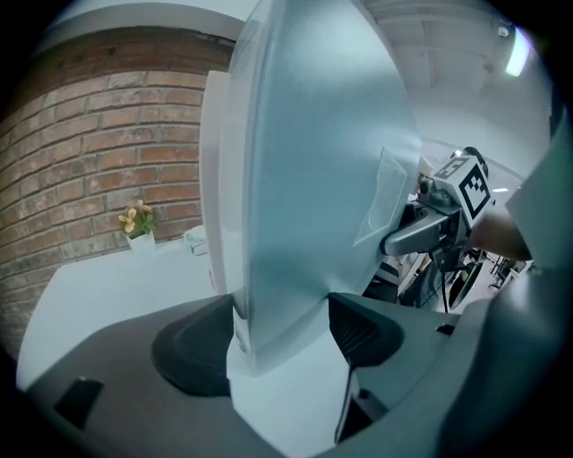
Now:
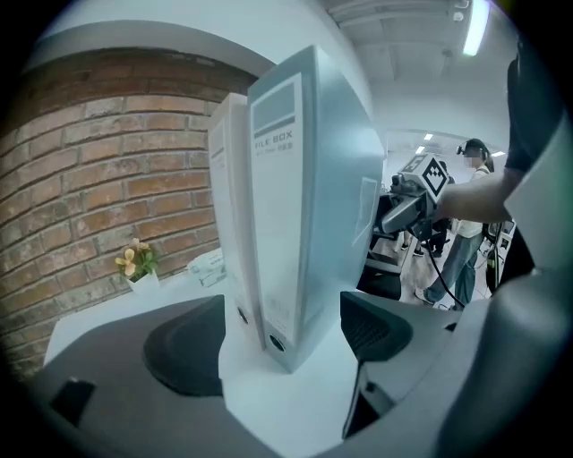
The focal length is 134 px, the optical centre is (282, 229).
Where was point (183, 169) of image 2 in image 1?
[193, 142]
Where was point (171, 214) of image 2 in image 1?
[176, 183]
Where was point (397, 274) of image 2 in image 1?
[396, 285]
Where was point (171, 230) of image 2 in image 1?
[174, 198]
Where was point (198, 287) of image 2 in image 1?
[189, 254]
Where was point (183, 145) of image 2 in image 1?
[196, 119]
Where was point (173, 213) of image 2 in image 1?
[178, 182]
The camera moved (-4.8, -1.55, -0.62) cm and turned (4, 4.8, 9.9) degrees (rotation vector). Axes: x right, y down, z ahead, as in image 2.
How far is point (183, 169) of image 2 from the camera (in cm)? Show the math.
Match in image 1: (193, 142)
Lens distortion: too large to triangulate
Depth ≈ 31.7 cm
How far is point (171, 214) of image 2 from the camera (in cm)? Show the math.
Match in image 1: (176, 183)
Lens distortion: too large to triangulate
Depth ≈ 32.1 cm
